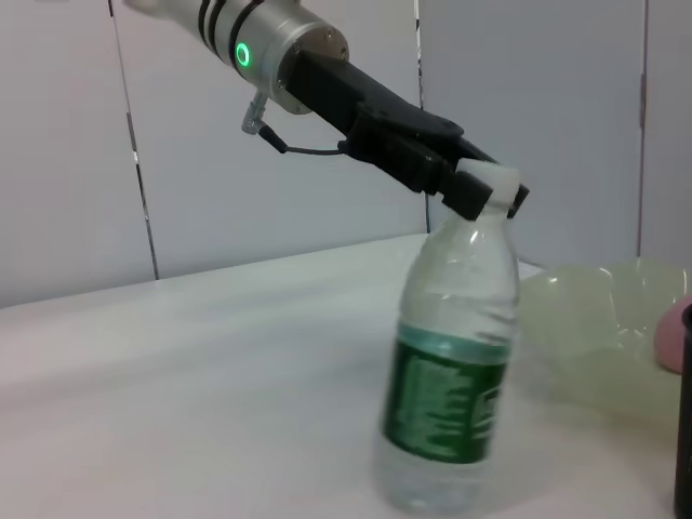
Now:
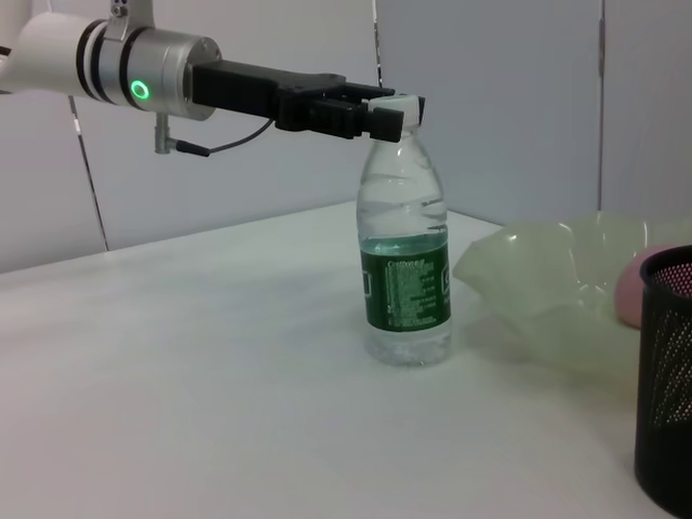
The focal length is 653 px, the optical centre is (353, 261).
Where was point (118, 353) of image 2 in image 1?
[174, 377]
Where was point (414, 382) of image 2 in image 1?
hidden
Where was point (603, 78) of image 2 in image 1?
[645, 129]
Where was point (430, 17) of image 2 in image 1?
[475, 66]
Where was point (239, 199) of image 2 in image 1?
[284, 233]
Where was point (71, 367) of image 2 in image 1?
[131, 388]
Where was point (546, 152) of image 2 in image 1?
[587, 198]
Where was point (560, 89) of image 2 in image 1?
[602, 138]
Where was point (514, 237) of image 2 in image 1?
[555, 279]
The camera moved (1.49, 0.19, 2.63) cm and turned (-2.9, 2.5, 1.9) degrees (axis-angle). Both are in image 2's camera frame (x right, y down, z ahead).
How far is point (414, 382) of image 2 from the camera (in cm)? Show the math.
Match in image 1: hidden, so can't triangulate
Depth ≈ 42.7 cm
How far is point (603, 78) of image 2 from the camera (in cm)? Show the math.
Match in image 1: (645, 129)
Lens distortion: small
With the camera's turn undone = (645, 129) rotated by (2.9, -2.5, -1.9) degrees = (610, 88)
Parallax in y = 88 − 78 = 10 px
Pixels from centre = 88 − 261 = -173 px
Depth = (focal length × move down − pixels from centre × move ahead) / parallax = (653 × 0.19 − (-173) × 2.63) / 10 = (124.07 − (-454.99)) / 10 = 579.06 / 10 = 57.9 cm
